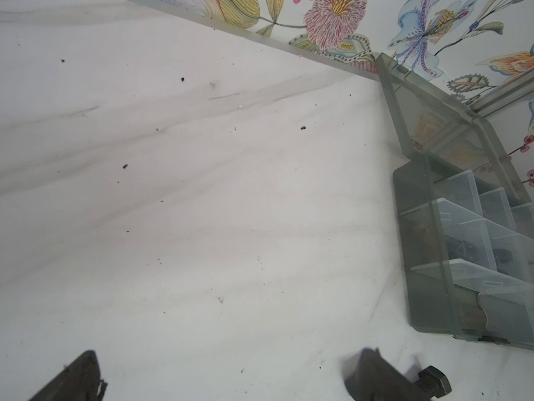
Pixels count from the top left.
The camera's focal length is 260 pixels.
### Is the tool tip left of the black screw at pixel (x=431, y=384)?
Yes.

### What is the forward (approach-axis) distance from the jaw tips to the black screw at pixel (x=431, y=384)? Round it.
4 in.

